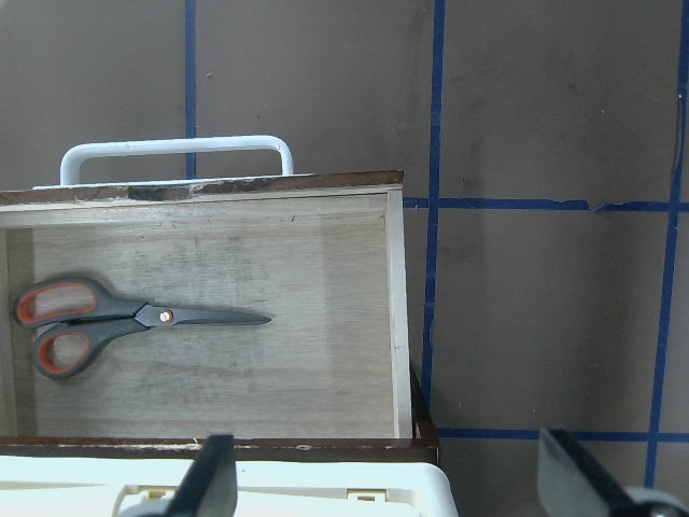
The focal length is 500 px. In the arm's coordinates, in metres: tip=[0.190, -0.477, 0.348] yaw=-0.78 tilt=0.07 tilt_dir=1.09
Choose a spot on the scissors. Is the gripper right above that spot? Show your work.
Scissors: at (92, 318)
Going straight down, the gripper lands at: (371, 324)
Gap right in the image ~ -0.214 m
Gap up in the image ~ 0.009 m
Image right, in the arm's axes = (cos(yaw), sin(yaw)) = (cos(-0.78), sin(-0.78)) = (0.711, -0.703)
Image up, in the arm's axes = (-sin(yaw), cos(yaw)) = (0.703, 0.711)
Move = gap right * image right + gap up * image up = -0.214 * (0.711, -0.703) + 0.009 * (0.703, 0.711) = (-0.146, 0.157) m
New position = tip + move = (0.190, -0.477) + (-0.146, 0.157) = (0.044, -0.320) m
Distance to move = sqrt((-0.146)**2 + 0.157**2) = 0.214 m
Lined up (within 0.02 m)? 0.214 >= 0.02, so no
